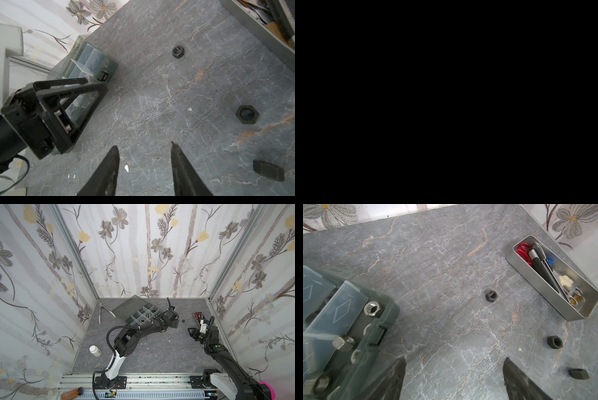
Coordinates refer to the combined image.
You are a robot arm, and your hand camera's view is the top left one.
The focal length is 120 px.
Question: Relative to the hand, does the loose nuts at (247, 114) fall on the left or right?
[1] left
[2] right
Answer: 2

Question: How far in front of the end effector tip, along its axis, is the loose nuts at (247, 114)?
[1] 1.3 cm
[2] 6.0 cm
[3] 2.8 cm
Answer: 2

